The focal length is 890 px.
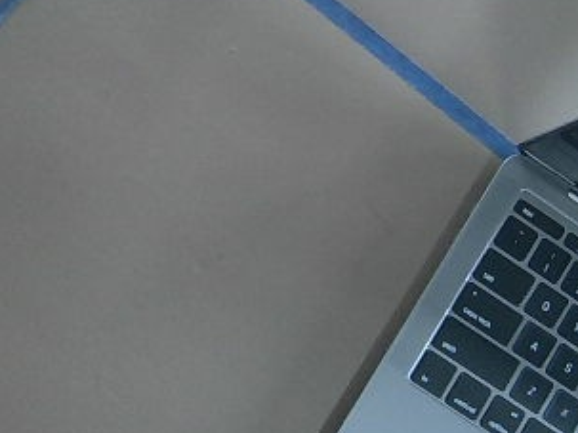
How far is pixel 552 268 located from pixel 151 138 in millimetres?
198

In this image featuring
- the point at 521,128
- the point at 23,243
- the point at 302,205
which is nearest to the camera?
the point at 23,243

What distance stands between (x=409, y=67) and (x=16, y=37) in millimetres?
184

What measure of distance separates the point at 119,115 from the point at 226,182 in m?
0.057

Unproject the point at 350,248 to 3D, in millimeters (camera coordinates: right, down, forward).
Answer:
(28, 15, 416)

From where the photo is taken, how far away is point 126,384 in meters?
0.388

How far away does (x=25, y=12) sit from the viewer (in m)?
0.399

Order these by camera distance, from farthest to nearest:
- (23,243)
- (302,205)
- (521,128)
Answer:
(521,128) > (302,205) > (23,243)

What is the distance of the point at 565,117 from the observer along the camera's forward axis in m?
0.447

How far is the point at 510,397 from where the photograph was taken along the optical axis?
421mm

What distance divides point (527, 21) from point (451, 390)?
0.182m

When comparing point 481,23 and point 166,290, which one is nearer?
point 166,290

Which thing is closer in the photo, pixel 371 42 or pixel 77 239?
pixel 77 239

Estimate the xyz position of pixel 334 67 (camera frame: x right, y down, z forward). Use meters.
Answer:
(0.021, -0.070, 0.426)

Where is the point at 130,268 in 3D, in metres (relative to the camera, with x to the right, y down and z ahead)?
(-0.071, 0.023, 0.394)

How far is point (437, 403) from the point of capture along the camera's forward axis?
0.412 m

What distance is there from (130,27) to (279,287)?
13.7cm

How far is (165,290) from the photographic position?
1.300 ft

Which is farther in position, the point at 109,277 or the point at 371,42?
the point at 371,42

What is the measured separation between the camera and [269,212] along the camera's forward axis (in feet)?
1.348

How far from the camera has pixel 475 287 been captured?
42.2cm

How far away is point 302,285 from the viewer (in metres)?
0.410

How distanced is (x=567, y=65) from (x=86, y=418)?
0.285m
